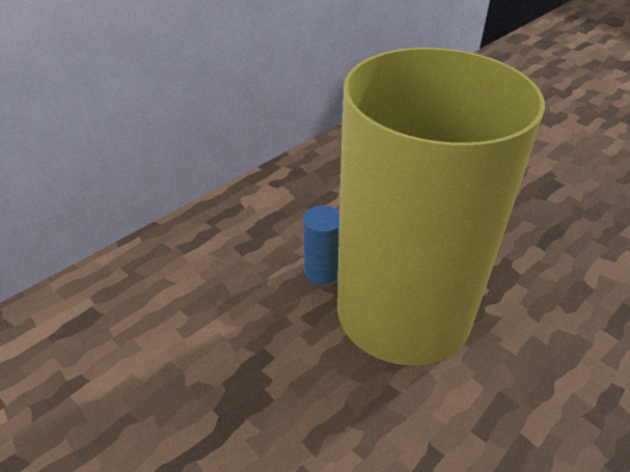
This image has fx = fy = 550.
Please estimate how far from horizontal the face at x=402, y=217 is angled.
90°
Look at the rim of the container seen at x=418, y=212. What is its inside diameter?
101 mm
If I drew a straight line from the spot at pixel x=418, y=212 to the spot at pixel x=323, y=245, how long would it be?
131 mm
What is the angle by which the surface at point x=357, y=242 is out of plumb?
1°
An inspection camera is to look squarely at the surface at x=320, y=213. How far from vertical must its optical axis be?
0°
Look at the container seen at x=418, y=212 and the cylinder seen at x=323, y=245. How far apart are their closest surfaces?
7 mm
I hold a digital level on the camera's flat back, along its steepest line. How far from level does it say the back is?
48°
